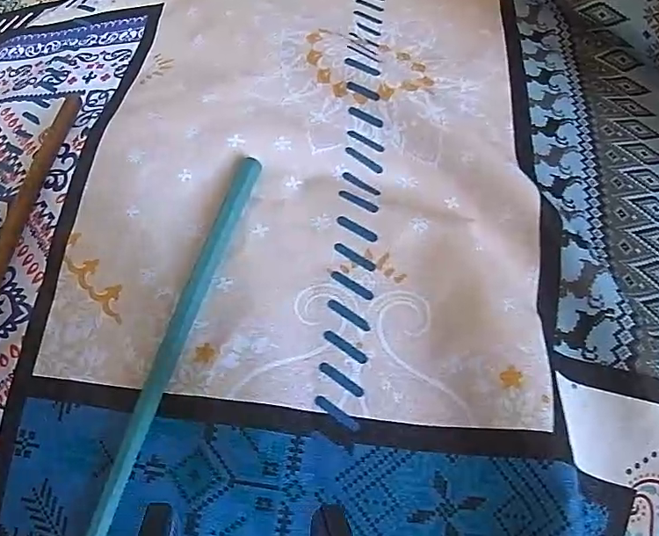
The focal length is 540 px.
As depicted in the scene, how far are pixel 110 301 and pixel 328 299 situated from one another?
0.071m

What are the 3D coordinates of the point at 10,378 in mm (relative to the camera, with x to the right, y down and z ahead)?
(-105, 33, 155)

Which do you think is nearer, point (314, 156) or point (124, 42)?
point (314, 156)

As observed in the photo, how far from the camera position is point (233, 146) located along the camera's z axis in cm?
19.4

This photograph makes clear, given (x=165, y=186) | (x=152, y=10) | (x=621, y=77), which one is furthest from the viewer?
(x=152, y=10)

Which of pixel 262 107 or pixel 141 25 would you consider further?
pixel 141 25

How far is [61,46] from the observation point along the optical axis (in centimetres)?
24.1

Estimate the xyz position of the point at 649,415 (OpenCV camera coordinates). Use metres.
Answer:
(0.098, 0.037, 0.139)

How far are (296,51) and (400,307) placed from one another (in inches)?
4.56

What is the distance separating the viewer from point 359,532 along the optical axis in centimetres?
13.2

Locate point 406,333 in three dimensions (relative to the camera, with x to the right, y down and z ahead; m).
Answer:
(0.023, 0.019, 0.158)

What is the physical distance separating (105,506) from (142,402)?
0.108 feet

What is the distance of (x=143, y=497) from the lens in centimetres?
13.6

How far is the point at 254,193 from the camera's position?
184 millimetres

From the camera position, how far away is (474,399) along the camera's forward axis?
14.5cm

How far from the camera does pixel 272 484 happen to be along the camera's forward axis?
13.9 cm

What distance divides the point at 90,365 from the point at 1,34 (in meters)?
0.233

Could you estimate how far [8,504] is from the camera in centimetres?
13.5

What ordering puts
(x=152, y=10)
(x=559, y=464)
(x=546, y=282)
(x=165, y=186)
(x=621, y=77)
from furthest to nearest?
(x=152, y=10)
(x=621, y=77)
(x=165, y=186)
(x=546, y=282)
(x=559, y=464)

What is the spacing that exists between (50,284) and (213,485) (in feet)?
0.303

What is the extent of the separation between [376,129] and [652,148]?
12.0 centimetres

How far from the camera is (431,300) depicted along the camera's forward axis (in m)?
0.162
